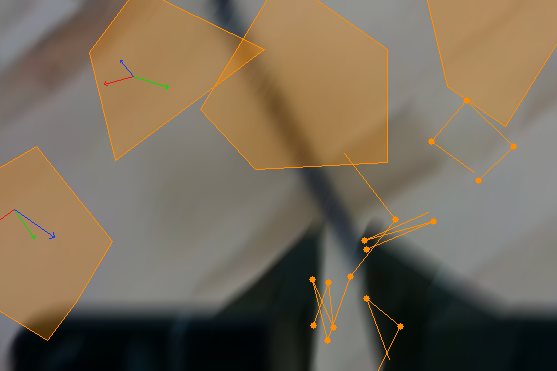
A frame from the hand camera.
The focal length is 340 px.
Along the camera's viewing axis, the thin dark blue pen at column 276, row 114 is 12.6 cm out.
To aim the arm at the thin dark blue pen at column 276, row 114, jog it 2.4 cm left and 3.8 cm up.
